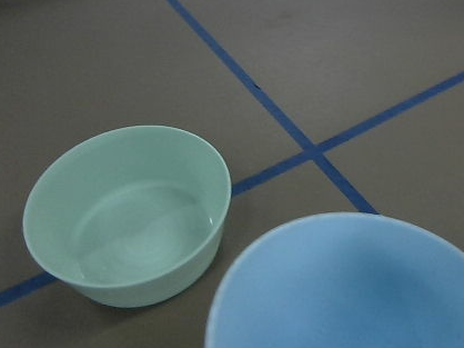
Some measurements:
To fit around the bowl at pixel (x=124, y=212), the fingers should spread 4.7 inches.
The bowl at pixel (x=124, y=212) appears at a camera distance of 13.7 inches.
